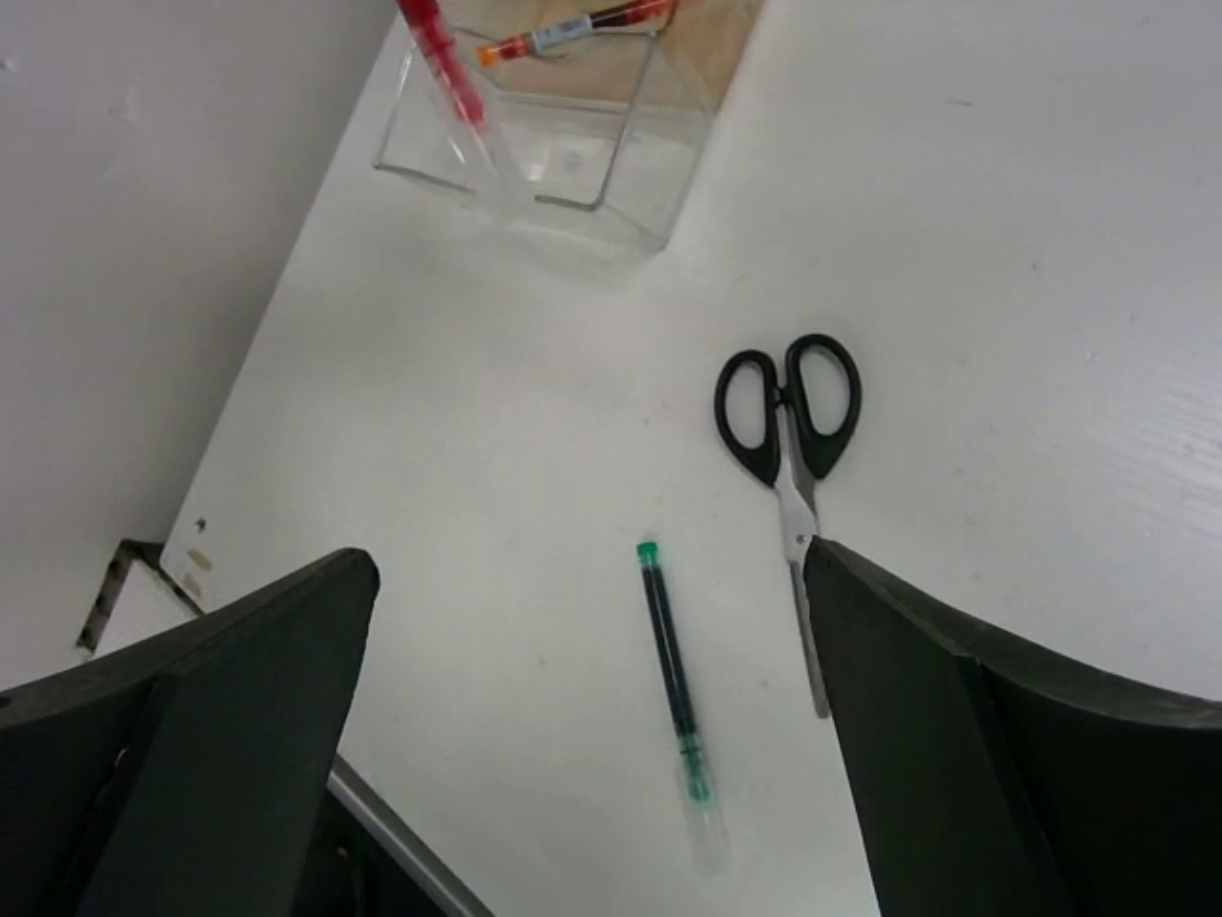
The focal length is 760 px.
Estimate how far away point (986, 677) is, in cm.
8.1
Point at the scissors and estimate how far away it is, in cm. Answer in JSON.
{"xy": [789, 411], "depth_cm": 32.4}
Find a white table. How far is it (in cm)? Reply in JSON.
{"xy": [1070, 230], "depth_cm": 28.6}
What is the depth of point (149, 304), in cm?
50.6
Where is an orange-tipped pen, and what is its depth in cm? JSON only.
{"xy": [573, 33], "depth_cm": 36.9}
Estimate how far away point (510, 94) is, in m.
0.437
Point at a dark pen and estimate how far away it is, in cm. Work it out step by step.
Position in the image: (678, 698)
Edges: (645, 543), (715, 870)
Apparent span = √((715 − 645)² + (870 − 543)²) = 334 px
Actual span ≈ 13.9 cm
Distance from the camera = focal length × actual span / apparent span = 760 × 13.9 / 334 = 31.6 cm
